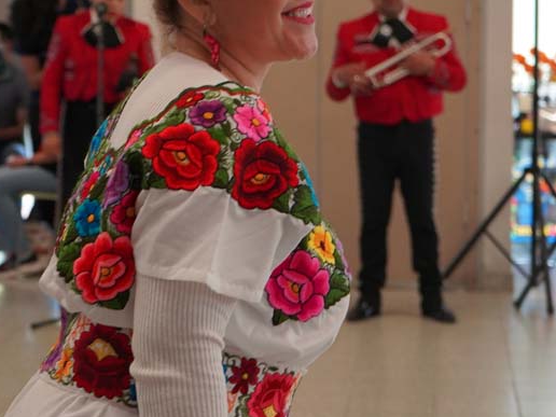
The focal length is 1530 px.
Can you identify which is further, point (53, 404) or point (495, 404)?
point (495, 404)

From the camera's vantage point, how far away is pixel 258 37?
5.13ft

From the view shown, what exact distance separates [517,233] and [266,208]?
25.2 feet

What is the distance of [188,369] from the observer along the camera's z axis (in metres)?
1.36

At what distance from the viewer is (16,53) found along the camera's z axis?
9.26 meters

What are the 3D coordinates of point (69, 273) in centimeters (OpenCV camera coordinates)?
(-20, 6, 147)

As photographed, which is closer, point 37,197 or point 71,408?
point 71,408

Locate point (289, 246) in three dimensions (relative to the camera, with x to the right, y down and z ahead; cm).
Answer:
(1, 4, 143)

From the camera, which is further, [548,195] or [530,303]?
[548,195]

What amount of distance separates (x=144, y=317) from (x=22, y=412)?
0.80 ft

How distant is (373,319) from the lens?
6797mm

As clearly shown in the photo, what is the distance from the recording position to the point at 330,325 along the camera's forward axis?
1550 millimetres

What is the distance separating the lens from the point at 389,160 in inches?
268

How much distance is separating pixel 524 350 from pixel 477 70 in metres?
1.92

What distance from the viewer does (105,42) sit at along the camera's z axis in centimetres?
656

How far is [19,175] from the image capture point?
25.8 ft

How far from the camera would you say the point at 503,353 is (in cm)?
602

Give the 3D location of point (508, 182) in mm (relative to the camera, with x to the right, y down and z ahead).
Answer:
(1145, -129, 7642)

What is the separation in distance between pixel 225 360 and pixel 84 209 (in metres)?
0.20

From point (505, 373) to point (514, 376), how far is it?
0.22 ft

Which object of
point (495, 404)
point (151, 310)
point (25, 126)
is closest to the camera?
point (151, 310)

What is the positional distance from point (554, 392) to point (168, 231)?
4.15 meters

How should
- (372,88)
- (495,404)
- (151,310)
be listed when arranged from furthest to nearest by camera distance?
1. (372,88)
2. (495,404)
3. (151,310)
